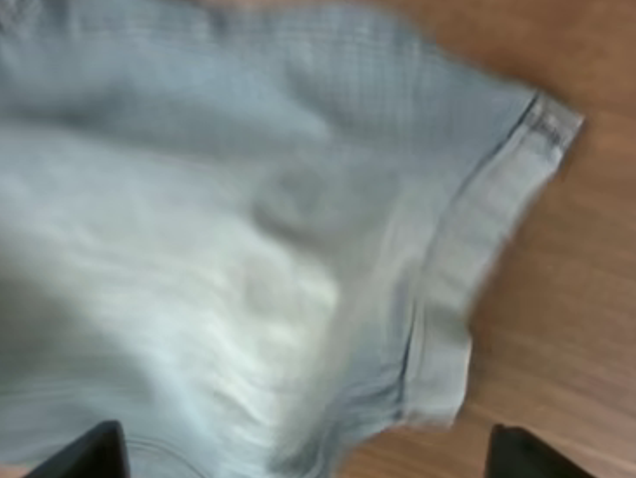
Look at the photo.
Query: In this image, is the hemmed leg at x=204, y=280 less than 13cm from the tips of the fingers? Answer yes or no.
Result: No
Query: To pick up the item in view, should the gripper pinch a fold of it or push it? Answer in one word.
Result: Pinch
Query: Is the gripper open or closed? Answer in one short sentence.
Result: The gripper is open.
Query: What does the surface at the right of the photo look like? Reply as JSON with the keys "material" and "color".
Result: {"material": "wood", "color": "brown"}
